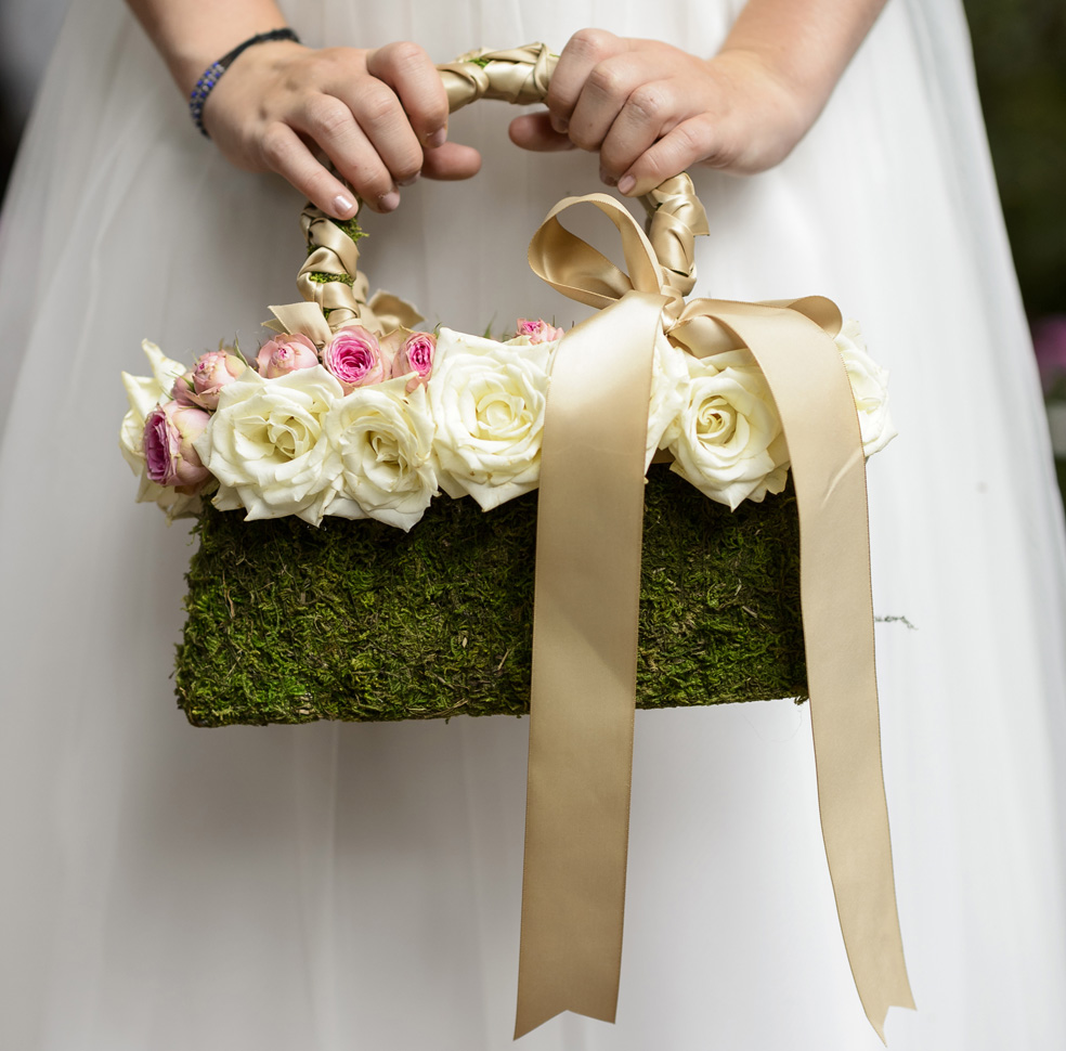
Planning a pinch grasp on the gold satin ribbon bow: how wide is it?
97 mm
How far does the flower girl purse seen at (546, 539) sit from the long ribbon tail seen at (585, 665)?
38 mm
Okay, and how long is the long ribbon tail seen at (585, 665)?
202 mm
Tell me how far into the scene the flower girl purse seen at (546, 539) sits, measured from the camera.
402 mm
